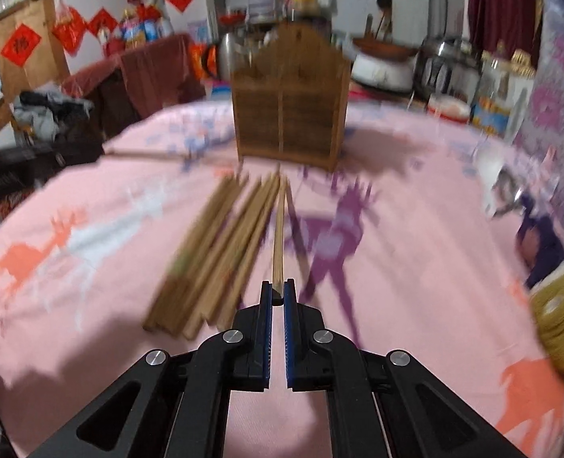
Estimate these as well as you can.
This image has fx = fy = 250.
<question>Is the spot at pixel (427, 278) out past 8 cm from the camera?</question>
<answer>Yes</answer>
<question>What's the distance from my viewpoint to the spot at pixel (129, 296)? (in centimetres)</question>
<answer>17.6 cm</answer>
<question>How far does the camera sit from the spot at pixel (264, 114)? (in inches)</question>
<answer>11.6 in</answer>
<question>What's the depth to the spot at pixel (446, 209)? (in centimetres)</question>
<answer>24.6 cm</answer>
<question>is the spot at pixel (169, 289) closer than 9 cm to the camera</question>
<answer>No</answer>
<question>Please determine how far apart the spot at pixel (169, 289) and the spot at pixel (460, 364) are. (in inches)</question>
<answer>9.1 in</answer>
